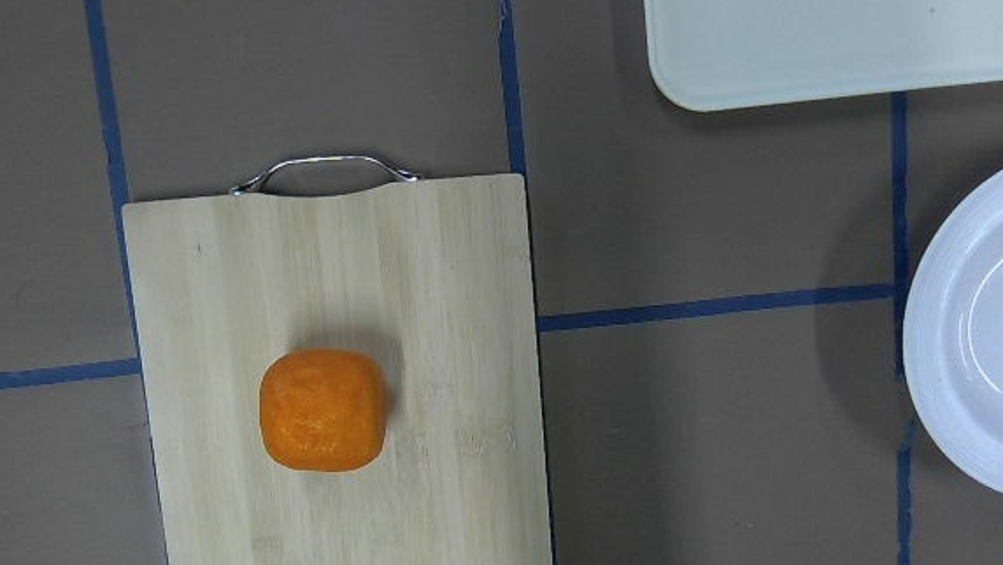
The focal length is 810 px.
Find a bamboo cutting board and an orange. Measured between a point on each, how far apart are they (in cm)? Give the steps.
Bamboo cutting board: pixel (418, 548), depth: about 51.2 cm
Orange: pixel (321, 393), depth: about 43.4 cm
Offset across the image: about 11.2 cm
Depth offset = 51.2 - 43.4 = 7.8 cm
Total distance = sqrt(offset across the image^2 + depth offset^2) = sqrt(11.2^2 + 7.8^2) = 13.6 cm
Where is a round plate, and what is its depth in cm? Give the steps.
Pixel: (972, 299)
Edge pixels: (969, 195), (969, 474)
Apparent span = 474 - 195 = 279 px
Physical span: about 17.1 cm
Distance = focal length * physical span / apparent span = 810 * 17.1 / 279 = 49.6 cm
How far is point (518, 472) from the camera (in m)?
0.51
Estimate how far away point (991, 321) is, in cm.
51.6
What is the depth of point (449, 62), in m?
0.49
